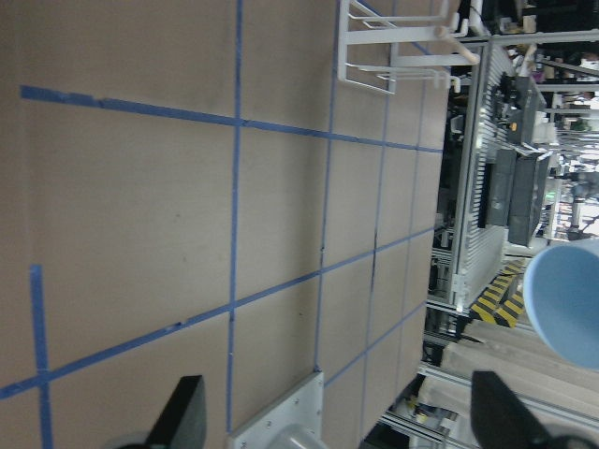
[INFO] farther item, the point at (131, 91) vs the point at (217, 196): the point at (217, 196)
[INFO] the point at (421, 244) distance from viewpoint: 1290 millimetres
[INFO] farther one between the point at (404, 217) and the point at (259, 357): the point at (404, 217)
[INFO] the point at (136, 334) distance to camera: 461 millimetres
